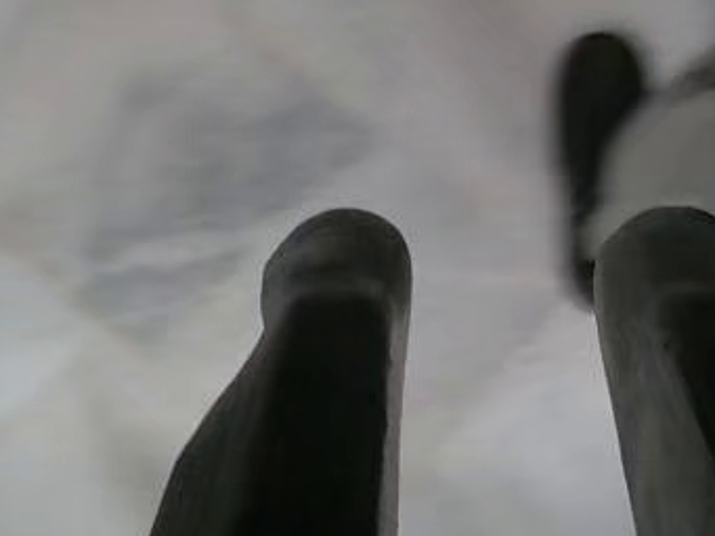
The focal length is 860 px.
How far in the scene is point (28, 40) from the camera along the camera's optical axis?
1.959 ft

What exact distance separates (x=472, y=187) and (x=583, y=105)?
0.299ft

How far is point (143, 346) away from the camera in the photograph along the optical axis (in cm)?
63.8

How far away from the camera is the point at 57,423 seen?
2.183 ft

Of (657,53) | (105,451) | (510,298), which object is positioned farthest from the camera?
(105,451)

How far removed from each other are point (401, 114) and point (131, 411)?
0.297 m

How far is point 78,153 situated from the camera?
61.1 cm

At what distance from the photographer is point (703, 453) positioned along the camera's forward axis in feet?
0.209

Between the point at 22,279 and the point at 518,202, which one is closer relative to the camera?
the point at 518,202

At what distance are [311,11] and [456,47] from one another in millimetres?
99

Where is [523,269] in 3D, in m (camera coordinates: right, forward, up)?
(0.113, 0.576, 0.000)

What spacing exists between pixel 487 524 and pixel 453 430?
0.076m

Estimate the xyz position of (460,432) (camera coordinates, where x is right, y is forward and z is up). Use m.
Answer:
(0.074, 0.612, -0.116)

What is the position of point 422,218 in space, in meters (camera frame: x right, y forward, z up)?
(0.045, 0.580, 0.034)

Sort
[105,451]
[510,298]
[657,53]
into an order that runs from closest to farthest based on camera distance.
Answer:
[657,53], [510,298], [105,451]

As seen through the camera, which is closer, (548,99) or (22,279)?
(548,99)

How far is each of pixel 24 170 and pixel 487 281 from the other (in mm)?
334

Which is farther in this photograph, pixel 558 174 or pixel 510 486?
pixel 510 486

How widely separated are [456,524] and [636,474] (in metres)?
0.570

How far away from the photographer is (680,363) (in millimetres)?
69

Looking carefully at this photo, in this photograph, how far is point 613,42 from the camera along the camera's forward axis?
1.735ft

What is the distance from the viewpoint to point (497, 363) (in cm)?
59.5

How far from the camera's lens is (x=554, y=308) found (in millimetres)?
579
